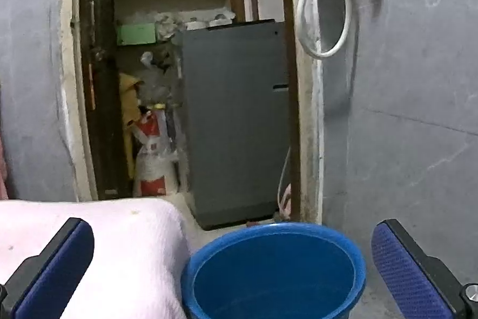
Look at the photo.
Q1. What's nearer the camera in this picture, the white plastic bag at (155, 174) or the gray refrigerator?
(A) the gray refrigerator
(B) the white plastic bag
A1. A

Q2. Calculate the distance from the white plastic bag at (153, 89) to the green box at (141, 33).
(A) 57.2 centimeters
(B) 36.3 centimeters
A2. B

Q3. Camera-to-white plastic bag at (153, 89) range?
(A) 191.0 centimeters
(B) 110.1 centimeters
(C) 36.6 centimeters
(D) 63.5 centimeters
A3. A

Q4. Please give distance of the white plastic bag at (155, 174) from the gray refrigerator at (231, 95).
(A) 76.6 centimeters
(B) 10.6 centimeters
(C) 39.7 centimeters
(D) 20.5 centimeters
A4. A

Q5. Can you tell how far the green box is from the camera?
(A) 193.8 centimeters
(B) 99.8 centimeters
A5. A

